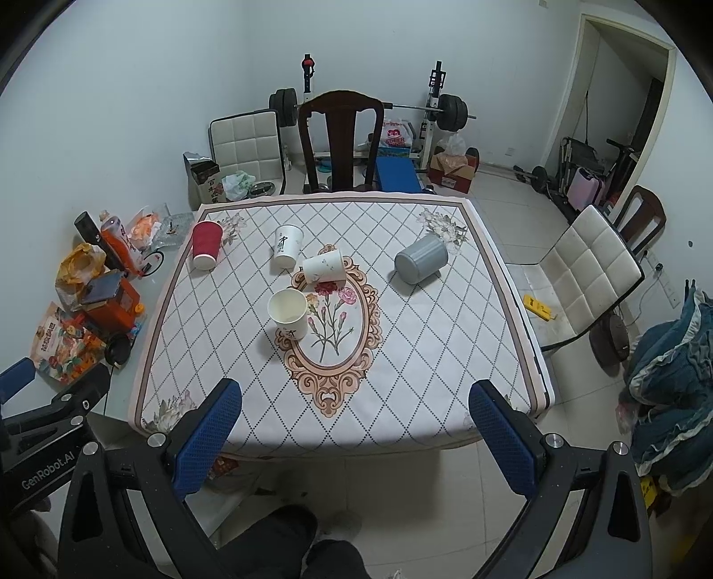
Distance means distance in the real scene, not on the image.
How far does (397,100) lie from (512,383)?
2.374 meters

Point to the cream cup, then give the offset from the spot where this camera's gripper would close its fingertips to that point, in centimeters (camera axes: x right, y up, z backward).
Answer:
(290, 312), offset (-11.6, 1.8, -35.5)

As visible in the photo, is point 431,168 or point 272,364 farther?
point 431,168

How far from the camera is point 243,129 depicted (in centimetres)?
119.5

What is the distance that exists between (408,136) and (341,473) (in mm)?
2321

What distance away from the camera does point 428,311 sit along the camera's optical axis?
0.581m

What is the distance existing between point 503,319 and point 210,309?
676 millimetres

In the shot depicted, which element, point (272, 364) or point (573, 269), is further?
point (573, 269)

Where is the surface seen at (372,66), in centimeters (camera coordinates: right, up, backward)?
(14.5, 190.7, -160.1)

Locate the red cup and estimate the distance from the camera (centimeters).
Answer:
(206,244), 60.7 centimeters

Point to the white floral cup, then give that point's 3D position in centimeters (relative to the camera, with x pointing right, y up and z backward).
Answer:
(325, 266), at (-6.1, 7.6, -57.2)

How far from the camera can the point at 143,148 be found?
67.4 cm

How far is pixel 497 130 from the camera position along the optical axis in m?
2.077

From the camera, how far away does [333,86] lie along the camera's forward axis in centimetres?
173.8

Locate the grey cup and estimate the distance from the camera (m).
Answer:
(421, 258), 0.568 m

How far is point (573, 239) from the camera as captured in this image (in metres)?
0.861

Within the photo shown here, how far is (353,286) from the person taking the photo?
61.3 cm

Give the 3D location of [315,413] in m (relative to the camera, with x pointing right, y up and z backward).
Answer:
(-0.068, -0.196, -0.454)

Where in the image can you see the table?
(468,356)

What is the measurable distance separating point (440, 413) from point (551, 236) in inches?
90.56

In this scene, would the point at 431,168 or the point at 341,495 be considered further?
the point at 431,168

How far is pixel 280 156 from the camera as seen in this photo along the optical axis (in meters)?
1.341
